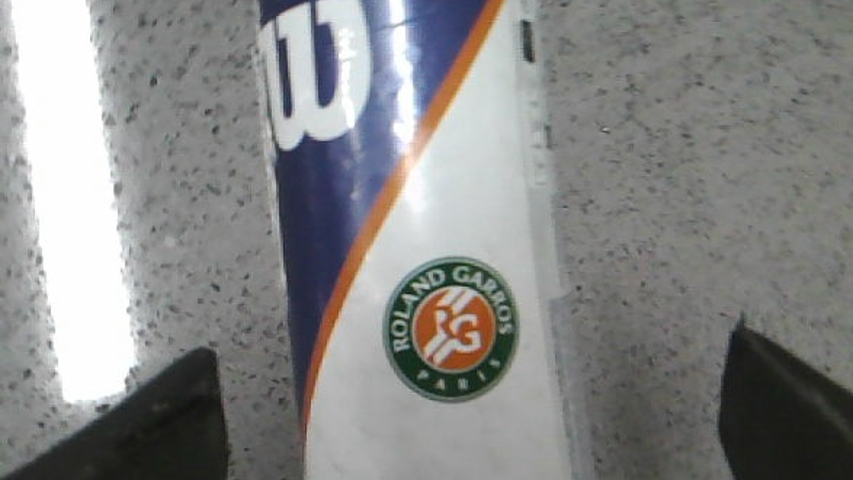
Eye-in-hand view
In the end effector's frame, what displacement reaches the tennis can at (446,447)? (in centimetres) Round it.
1cm left, 3cm down, 2cm forward

